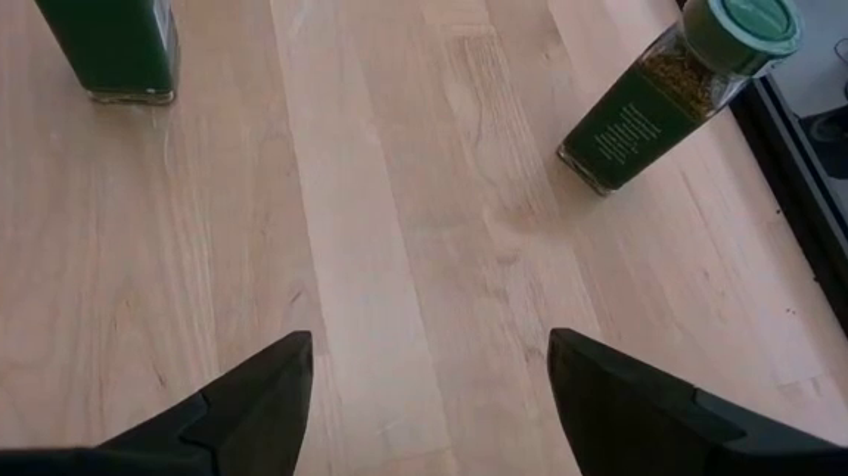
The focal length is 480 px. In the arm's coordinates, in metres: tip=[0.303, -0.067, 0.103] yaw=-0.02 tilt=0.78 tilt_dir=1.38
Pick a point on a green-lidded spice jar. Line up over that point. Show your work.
Green-lidded spice jar: at (732, 37)
Where the gripper would land: (365, 408)
Error right in the picture ≈ 0.124 m
Error up in the picture ≈ 0.128 m
Picture right, in the arm's axes = (cos(yaw), sin(yaw)) = (cos(-0.02), sin(-0.02)) = (1.000, -0.020)
Picture up, in the arm's axes = (-sin(yaw), cos(yaw)) = (0.020, 1.000)
Move = error right × picture right + error up × picture up = 0.124 × (1.000, -0.020) + 0.128 × (0.020, 1.000) = (0.127, 0.126) m
Target = tip + move = (0.303, -0.067) + (0.127, 0.126) = (0.430, 0.059) m
Distance to move = √(0.127² + 0.126²) = 0.179 m
Lined up to begin with (within 0.02 m)? 0.179 ≥ 0.02, so no
